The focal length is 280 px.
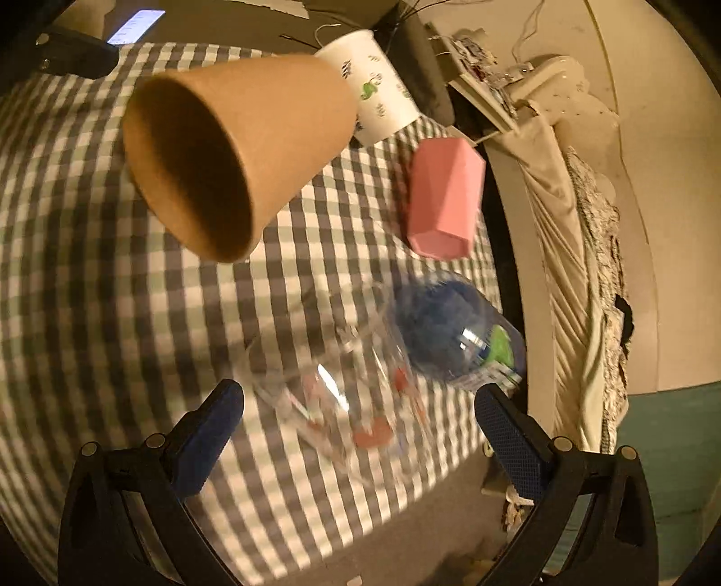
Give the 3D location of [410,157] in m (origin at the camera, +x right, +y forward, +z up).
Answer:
(0.052, 0.253, 0.149)

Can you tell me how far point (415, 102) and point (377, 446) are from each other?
0.693m

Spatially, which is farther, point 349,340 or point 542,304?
point 542,304

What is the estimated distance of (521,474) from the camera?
0.065 meters

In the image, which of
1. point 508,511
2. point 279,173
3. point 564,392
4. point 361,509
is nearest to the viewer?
point 279,173

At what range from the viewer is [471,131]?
1038 millimetres

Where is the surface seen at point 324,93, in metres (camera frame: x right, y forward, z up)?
(-0.017, 0.102, 0.098)

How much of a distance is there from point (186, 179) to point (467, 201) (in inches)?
7.86

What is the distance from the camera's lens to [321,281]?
0.176 meters

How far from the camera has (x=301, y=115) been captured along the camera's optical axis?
9.2cm

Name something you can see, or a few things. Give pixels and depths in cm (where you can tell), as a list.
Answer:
- clear glass cup (346,397)
- blue cup (455,338): 16.7 cm
- white printed cup (378,95): 15.7 cm
- pink faceted cup (444,199): 19.3 cm

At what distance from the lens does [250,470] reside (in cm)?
12.9

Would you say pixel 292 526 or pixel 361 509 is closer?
pixel 292 526

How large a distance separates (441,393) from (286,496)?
0.524 ft

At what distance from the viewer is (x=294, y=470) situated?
14.5 cm

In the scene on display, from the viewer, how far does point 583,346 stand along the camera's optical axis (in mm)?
871

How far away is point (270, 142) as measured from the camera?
8.0 cm

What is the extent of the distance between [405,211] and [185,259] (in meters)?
0.182
